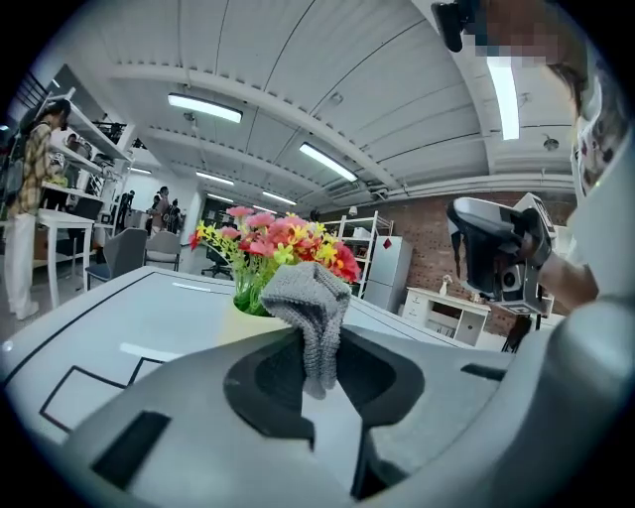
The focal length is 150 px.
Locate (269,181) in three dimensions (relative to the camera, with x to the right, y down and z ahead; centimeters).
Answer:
(-169.9, -240.0, 467.3)

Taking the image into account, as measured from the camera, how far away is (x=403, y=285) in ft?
8.607

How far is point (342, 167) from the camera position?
251.1cm

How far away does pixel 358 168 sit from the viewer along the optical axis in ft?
9.861

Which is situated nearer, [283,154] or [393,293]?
[393,293]

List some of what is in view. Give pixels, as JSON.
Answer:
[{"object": "pale yellow pot", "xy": [242, 324]}, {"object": "grey knitted cloth", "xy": [308, 295]}]

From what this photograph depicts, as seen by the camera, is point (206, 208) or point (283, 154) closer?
point (283, 154)

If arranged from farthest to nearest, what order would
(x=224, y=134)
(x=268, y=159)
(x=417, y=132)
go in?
(x=268, y=159), (x=224, y=134), (x=417, y=132)

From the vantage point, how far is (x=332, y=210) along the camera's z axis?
5.311 m

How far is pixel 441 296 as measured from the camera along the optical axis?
185.0 cm

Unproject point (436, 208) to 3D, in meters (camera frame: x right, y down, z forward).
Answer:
(2.264, -0.837, 2.436)

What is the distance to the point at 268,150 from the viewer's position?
2947 millimetres

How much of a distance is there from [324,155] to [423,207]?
7.203 feet

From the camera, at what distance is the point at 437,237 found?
7.777 feet

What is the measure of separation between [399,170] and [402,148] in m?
0.652

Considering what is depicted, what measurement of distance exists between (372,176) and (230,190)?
518.3cm

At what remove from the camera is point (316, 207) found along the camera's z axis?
5.820 metres

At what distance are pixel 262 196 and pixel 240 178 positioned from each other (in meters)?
1.111
